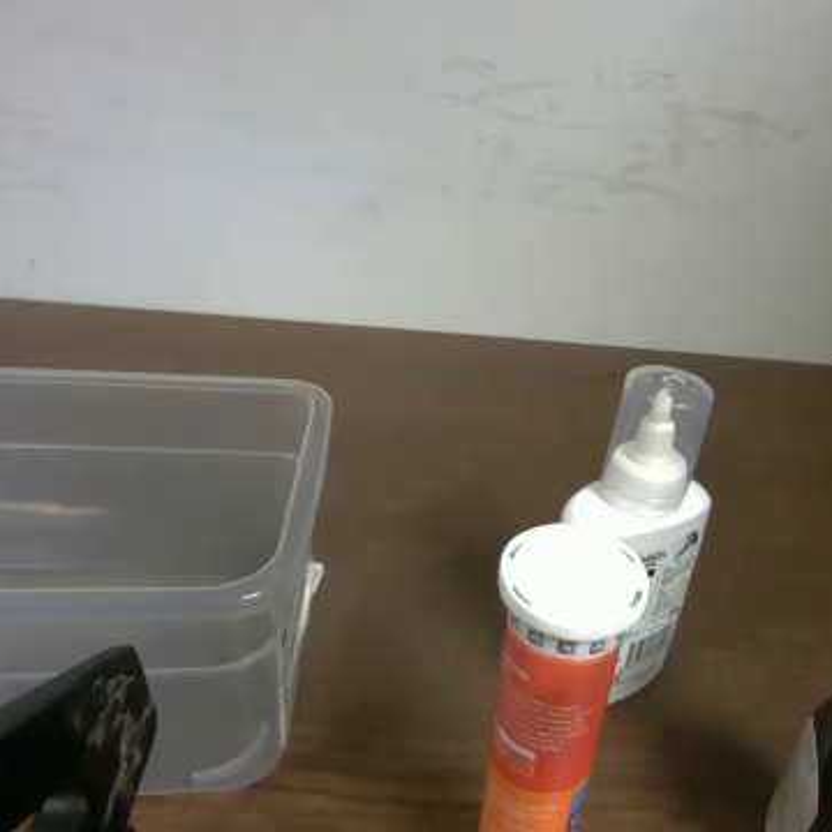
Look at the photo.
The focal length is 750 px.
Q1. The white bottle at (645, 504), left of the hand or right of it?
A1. right

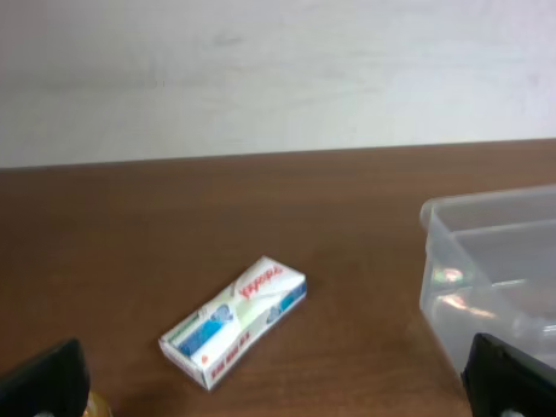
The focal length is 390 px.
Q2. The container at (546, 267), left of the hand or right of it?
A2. right

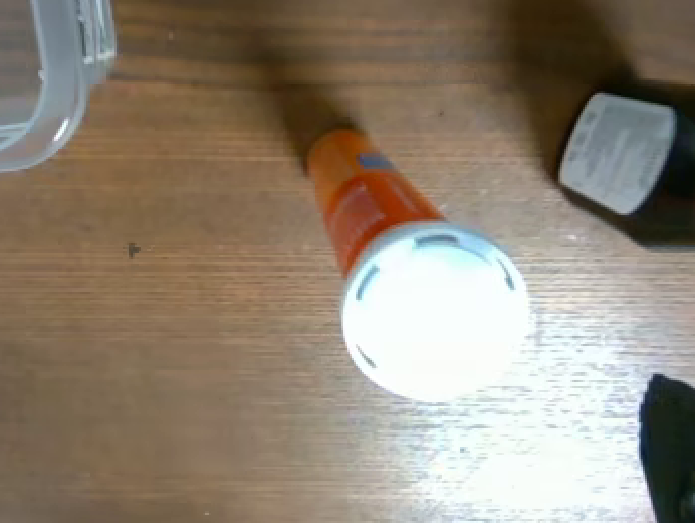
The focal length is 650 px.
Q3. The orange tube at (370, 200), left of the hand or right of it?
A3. right

